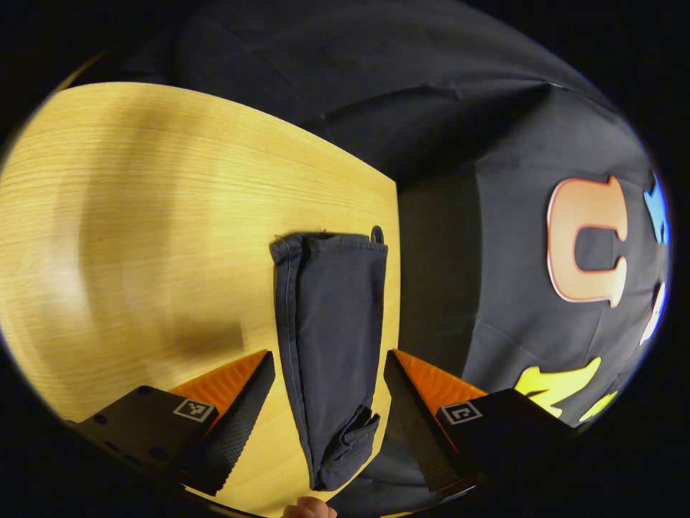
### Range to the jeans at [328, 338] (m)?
Approx. 0.232m.

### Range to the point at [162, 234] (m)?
Approx. 0.101m.

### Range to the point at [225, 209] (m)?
Approx. 0.141m.

